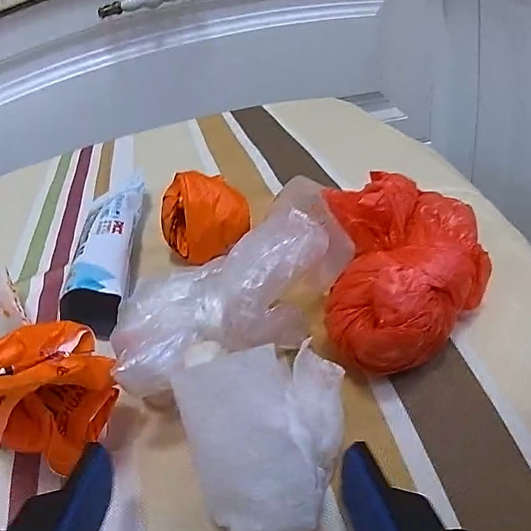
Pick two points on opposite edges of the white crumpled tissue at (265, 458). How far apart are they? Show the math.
True size ~ 3.9 cm
Edge pixels: (196, 474), (341, 442)
Size in the image = sqrt((341 - 196)**2 + (474 - 442)**2) = 148 px
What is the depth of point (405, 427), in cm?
14.1
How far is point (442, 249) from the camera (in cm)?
14.3
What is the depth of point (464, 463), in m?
0.127
